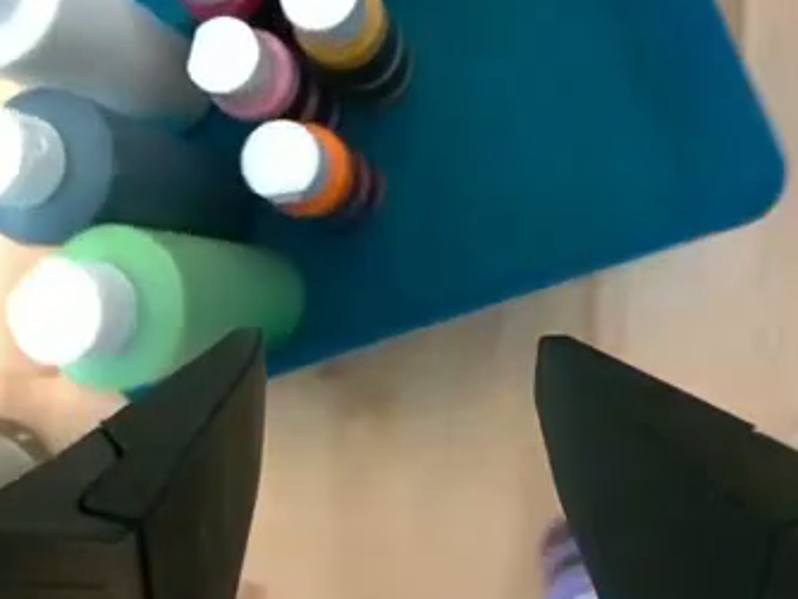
Suppose the orange-banded bottle seen at 311,175 is dragged straight away from the white cap seen at 72,304. Which way does it move in the camera's view, right or left?
=> Right
If a vertical line through the gripper splits the frame and I delete the piece lacking the white cap seen at 72,304, is it the left or right piece that gets deleted?
=> Right
Which way should I slide the picture under the crop box to centre the tray seen at 572,149, left or right?
=> Left
